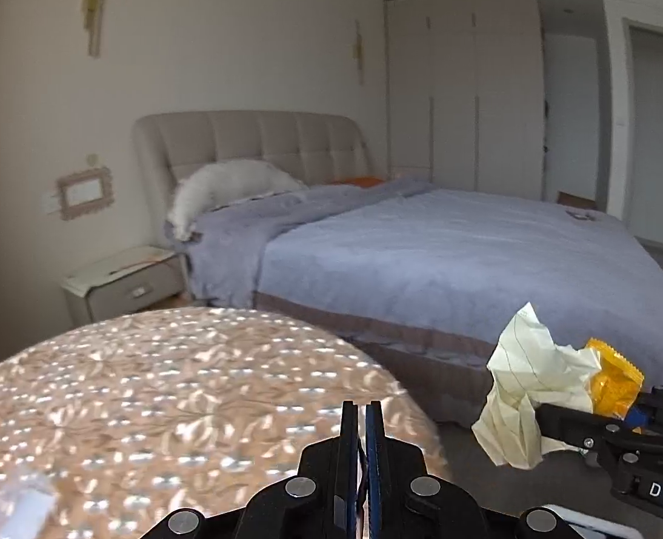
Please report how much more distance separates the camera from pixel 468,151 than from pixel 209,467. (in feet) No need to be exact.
10 feet

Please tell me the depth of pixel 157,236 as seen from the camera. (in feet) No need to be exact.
5 feet

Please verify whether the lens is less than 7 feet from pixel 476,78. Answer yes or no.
No

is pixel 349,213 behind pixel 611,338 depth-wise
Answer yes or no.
Yes

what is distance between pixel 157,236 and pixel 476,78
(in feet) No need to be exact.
10 feet

